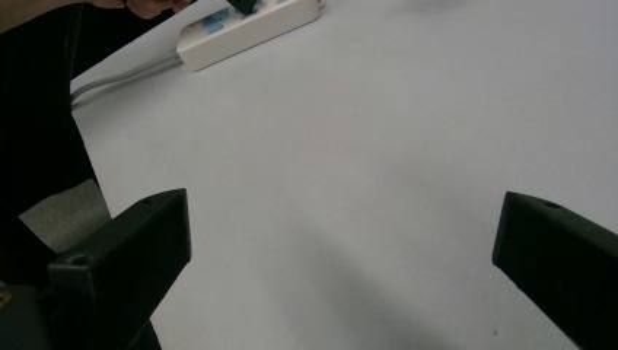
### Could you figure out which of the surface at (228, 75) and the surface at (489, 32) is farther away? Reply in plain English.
The surface at (228, 75) is the more distant one.

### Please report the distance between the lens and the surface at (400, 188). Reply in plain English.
It's 182 mm away.

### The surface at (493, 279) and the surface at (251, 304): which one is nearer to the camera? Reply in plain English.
Pretty sure it's the surface at (493, 279).

